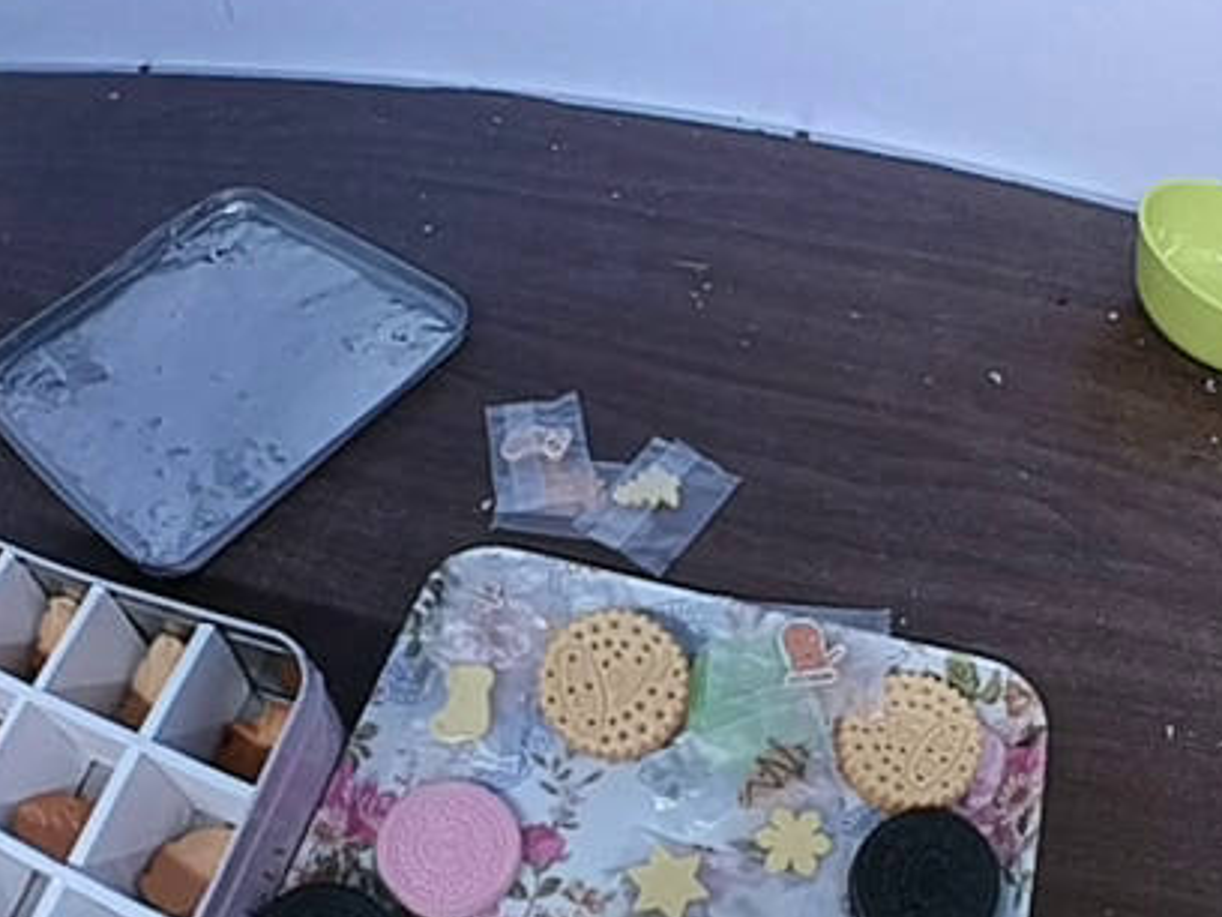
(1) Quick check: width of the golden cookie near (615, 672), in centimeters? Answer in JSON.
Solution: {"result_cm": 4.6}
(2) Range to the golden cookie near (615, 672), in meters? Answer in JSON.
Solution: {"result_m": 0.312}
